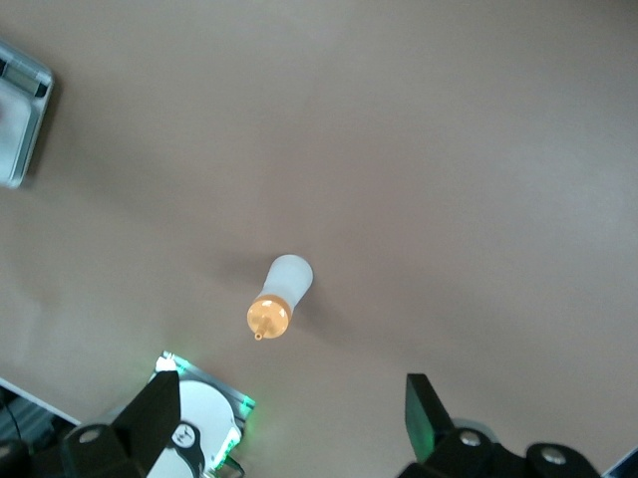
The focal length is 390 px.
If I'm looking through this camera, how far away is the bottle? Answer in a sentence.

The distance from the camera to the bottle is 55.7 cm.

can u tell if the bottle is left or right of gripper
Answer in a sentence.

To bring the tool in line with the bottle, nudge it left.

